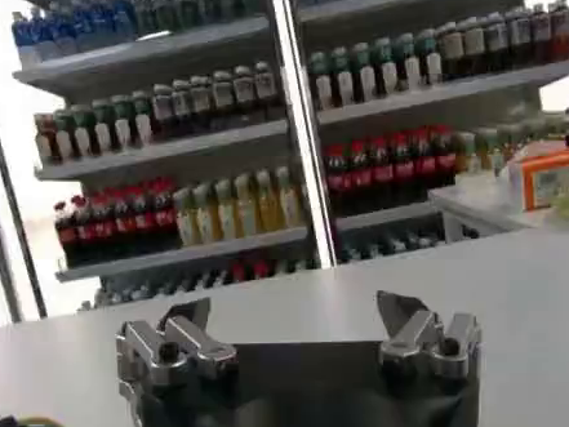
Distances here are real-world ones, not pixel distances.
how far apart the spot at pixel (252,179) and the spot at pixel (474,155)
No need to be exact. Spell it out.
Answer: Seventy-three centimetres.
Estimate the distance that separates the spot at pixel (279,307) and the spot at pixel (223,79). No need to be exact. Spell it out.
Answer: One hundred eight centimetres.
Which has more distance from the camera: the spot at pixel (41,285) or the spot at pixel (223,79)?
Answer: The spot at pixel (41,285).
Compare the depth of the spot at pixel (279,307) and the spot at pixel (404,3). Which is farther?
Answer: The spot at pixel (404,3).
